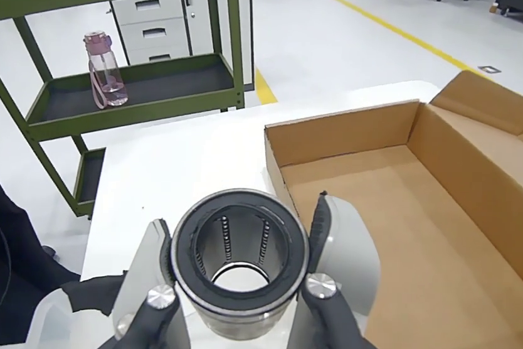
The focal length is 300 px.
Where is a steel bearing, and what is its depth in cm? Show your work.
Position in the image: (239, 312)
Opposite edges: (188, 296), (298, 223)
Span in pixels = sqrt((298 - 188)^2 + (296 - 223)^2) = 132 px
Physical span ≈ 4.6 cm
Distance = focal length * physical span / span in pixels = 300 * 4.6 / 132 = 10.5 cm
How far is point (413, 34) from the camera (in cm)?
211.0
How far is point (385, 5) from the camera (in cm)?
262.4
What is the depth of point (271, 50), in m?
2.18
